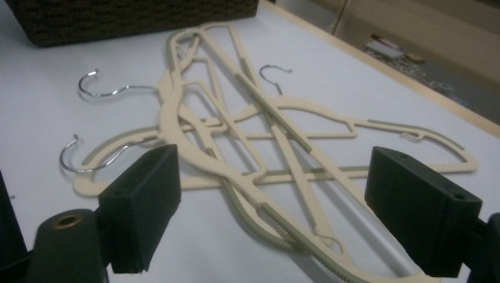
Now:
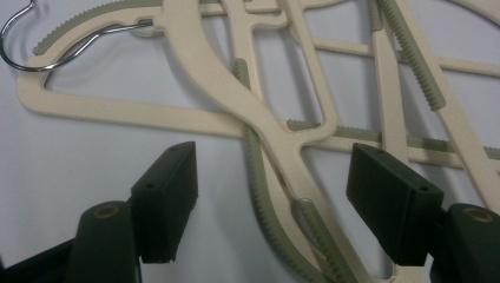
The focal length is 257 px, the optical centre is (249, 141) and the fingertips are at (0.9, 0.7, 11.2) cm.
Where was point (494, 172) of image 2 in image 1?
[347, 177]
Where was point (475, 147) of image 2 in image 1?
[334, 168]
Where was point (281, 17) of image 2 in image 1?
[223, 126]
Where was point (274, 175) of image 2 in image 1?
[243, 197]
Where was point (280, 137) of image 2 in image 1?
[240, 178]
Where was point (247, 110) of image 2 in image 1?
[218, 168]
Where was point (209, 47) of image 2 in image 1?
[191, 144]
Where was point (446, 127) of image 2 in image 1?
[317, 160]
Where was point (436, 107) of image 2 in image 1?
[309, 151]
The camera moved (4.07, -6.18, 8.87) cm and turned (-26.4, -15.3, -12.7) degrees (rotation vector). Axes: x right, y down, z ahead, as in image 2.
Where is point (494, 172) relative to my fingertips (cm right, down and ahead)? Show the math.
Match in image 1: (347, 177)
Lens distortion: small
Without the rotation = (347, 177) rotated by (26.4, 15.3, 12.7) degrees = (443, 86)
Disparity in y = 86 - 172 = -86 px
Pixels from centre = 86 - 141 = -55 px
Depth = (focal length · move down - pixels from centre · move ahead) / disparity = (257 · (-6.18) - (-55) · 8.87) / (-86) = (-1588.26 - (-487.85)) / (-86) = -1100.41 / (-86) = 12.8 cm
Right of the camera = (x - centre x) · depth / focal length = (494 - 249) · 12.8 / 257 = 12.2 cm
Down from the camera = (y - centre y) · depth / focal length = (172 - 141) · 12.8 / 257 = 1.5 cm
Offset = (right, down, depth) - fingertips = (12.2, 1.5, 12.8) - (0.9, 0.7, 11.2) = (11.3, 0.8, 1.6) cm
Between the fingers? no
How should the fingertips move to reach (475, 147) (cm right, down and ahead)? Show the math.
Match in image 1: (334, 168)
Lens distortion: small
Without the rotation = (334, 168) rotated by (26.4, 15.3, 12.7) degrees = (431, 72)
Disparity in y = 72 - 147 = -75 px
Pixels from centre = 72 - 141 = -69 px
Depth = (focal length · move down - pixels from centre · move ahead) / disparity = (257 · (-6.18) - (-69) · 8.87) / (-75) = (-1588.26 - (-612.03)) / (-75) = -976.23 / (-75) = 13.0 cm
Right of the camera ≈ 11.6 cm
Down from the camera ≈ 0.3 cm
Offset = (right, down, depth) - fingertips = (11.6, 0.3, 13.0) - (0.9, 0.7, 11.2) = (10.7, -0.4, 1.8) cm
Between the fingers? no
